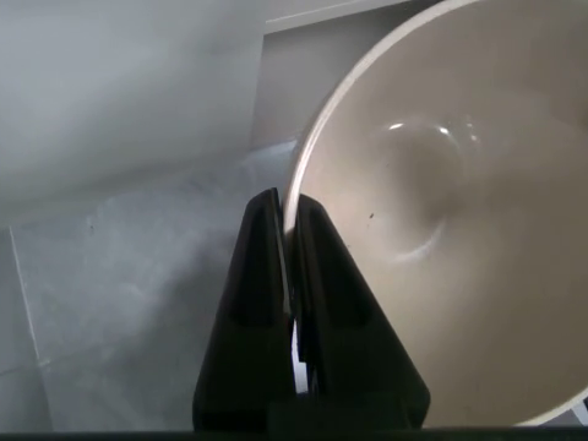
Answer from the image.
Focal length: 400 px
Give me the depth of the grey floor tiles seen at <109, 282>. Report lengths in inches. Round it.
About 26 in from the camera.
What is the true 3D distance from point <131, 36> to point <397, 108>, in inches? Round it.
Around 8 in.
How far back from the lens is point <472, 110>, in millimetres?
The depth is 161 mm.
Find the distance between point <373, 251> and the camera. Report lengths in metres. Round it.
Around 0.17 m.
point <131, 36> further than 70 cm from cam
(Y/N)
N
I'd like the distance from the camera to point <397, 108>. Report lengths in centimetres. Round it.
I'd say 15 cm.
